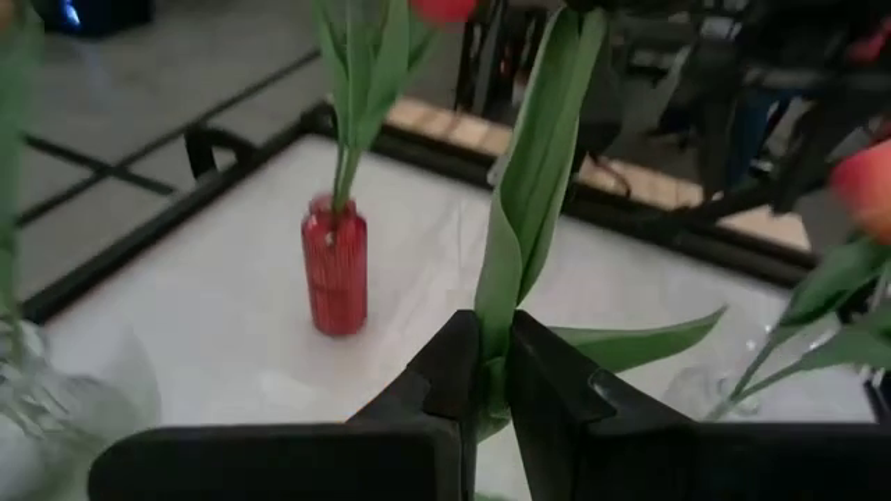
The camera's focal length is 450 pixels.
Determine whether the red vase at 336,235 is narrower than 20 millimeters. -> no
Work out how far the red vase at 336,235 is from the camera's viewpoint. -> approx. 345 millimeters
